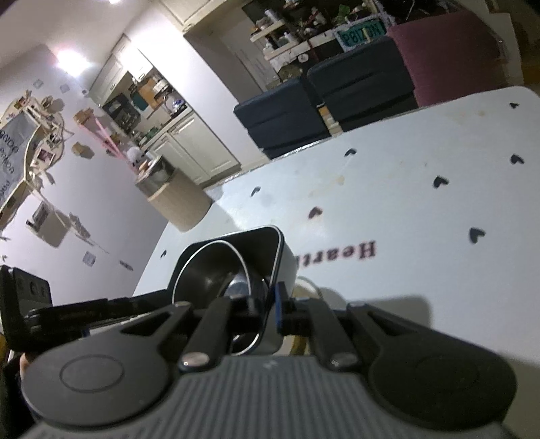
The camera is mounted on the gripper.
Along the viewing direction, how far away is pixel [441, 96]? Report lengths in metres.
It's about 1.220 metres away.
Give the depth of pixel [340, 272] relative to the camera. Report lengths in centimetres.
Pixel [340, 272] sits about 33.4 centimetres away.
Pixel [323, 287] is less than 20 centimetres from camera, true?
no
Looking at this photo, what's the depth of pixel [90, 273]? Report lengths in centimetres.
96.1 centimetres.
